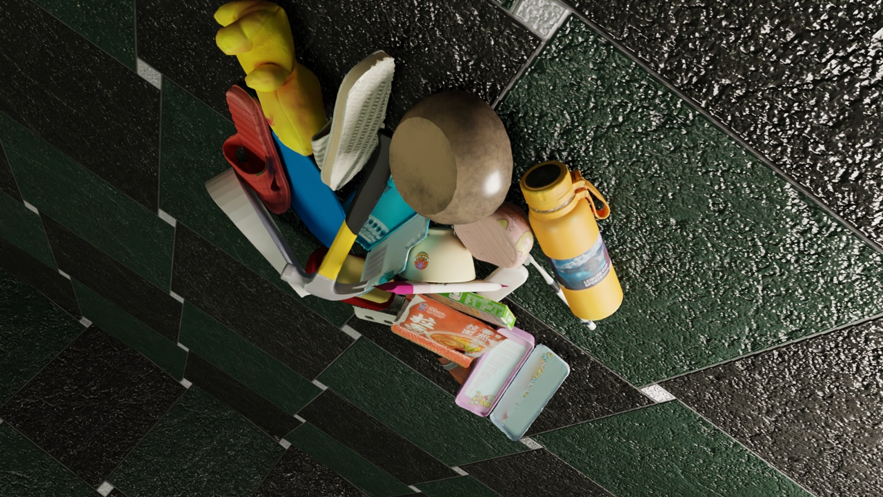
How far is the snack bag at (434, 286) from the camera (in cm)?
95.3
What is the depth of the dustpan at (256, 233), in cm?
110.4
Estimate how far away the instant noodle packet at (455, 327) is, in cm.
105.8
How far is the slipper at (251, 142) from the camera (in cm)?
101.3
